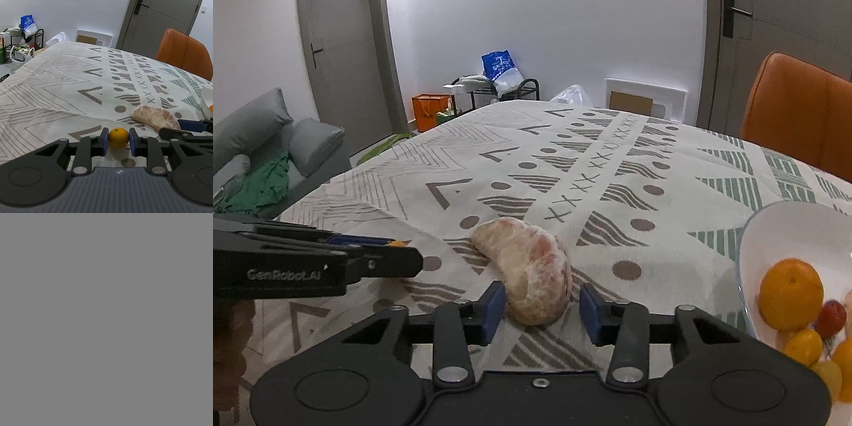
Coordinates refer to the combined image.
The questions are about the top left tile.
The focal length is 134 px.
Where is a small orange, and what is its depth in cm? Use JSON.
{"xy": [119, 137], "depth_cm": 13.3}
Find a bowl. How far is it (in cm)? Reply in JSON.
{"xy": [209, 96], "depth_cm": 32.8}
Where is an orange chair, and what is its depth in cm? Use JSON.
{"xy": [184, 53], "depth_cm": 74.0}
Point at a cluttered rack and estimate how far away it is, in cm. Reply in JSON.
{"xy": [22, 42], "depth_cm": 125.6}
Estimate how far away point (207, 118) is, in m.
0.253
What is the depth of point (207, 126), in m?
0.178
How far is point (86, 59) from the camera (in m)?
0.339
